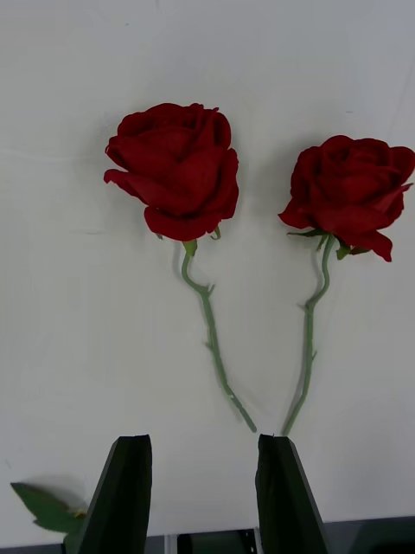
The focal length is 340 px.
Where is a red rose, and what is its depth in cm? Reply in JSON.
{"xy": [350, 191], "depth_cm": 21.3}
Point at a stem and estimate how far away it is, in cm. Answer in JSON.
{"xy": [205, 293], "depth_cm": 29.3}
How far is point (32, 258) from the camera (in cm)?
25.7
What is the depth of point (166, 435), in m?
0.351
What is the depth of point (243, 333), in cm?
31.6
